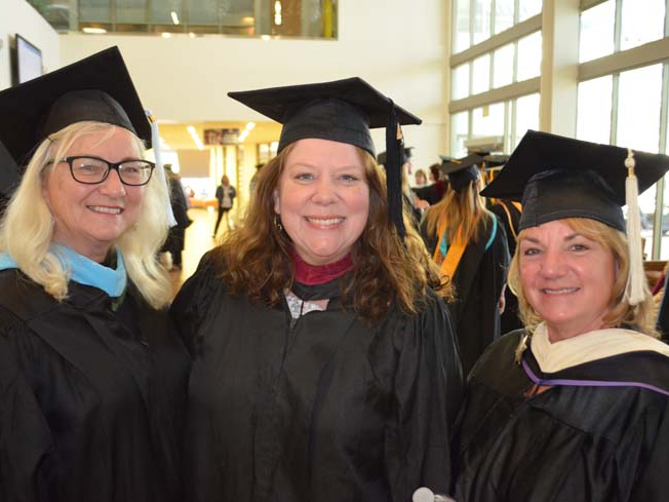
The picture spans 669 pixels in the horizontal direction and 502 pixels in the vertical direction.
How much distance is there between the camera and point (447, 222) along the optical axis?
194 inches

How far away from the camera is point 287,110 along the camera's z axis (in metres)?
2.05

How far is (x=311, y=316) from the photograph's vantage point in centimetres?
187

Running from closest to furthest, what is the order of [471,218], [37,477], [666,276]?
[37,477] < [666,276] < [471,218]

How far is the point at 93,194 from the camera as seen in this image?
68.4 inches

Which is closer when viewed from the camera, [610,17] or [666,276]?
[666,276]

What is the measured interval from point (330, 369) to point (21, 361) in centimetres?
83

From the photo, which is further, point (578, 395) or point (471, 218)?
point (471, 218)

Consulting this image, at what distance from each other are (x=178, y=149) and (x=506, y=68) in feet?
67.9

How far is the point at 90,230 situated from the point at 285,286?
614 mm

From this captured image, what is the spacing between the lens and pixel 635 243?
1.70 metres

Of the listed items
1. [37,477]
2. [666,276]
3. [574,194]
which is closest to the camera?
[37,477]

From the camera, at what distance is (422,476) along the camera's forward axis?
5.83 ft

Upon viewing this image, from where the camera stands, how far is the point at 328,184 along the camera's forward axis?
1.84 metres

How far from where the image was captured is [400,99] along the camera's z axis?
644 inches

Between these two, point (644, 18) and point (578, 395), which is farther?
point (644, 18)

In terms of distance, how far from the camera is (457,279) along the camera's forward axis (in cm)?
475

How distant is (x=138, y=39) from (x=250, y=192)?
14.4 m

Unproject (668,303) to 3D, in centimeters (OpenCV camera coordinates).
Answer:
(178, 28, 328)

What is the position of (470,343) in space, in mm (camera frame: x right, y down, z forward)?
(1056, 718, 4745)

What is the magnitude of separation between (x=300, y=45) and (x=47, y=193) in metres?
14.8

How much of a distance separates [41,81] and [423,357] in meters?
1.40

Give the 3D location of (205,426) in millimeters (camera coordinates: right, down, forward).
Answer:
(-400, 544, 1877)
